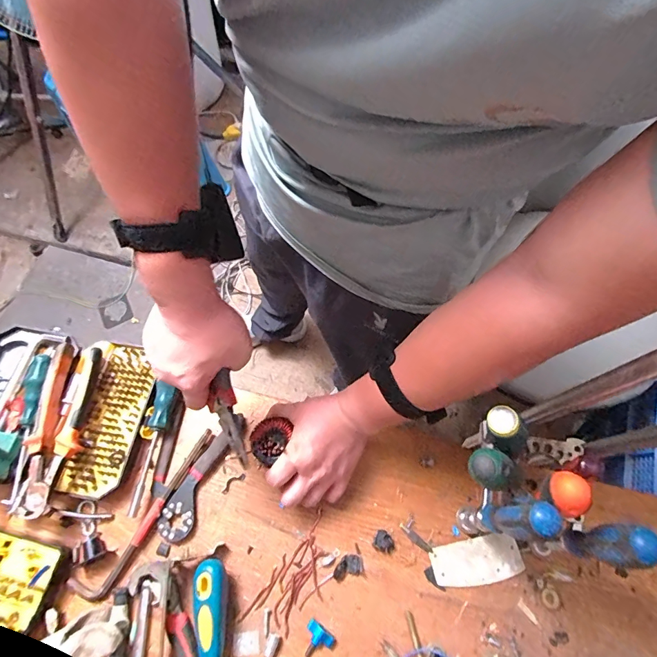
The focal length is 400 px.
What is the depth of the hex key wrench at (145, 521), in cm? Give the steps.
Edges: (208, 429), (90, 601)
True span across the line of sight: about 24.0 cm
Apparent span = sqrt((208 - 90)^2 + (601 - 429)^2) = 209 px
Distance = focal length * true span / apparent span = 400 * 24.0 / 209 = 45.9 cm
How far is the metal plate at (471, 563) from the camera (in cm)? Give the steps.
Edges: (432, 571), (520, 553)
True span across the line of sight: about 10.1 cm
Apparent span = sqrt((520 - 432)^2 + (571 - 553)^2) = 90 px
Distance = focal length * true span / apparent span = 400 * 10.1 / 90 = 44.9 cm
